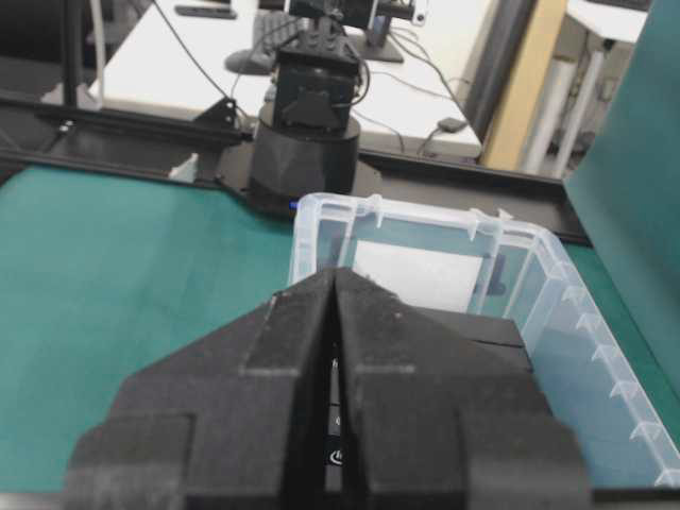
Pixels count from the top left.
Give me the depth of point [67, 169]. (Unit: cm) 75.4
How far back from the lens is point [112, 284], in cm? 58.0
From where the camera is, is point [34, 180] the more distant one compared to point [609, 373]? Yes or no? Yes
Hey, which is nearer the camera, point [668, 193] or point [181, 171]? point [668, 193]
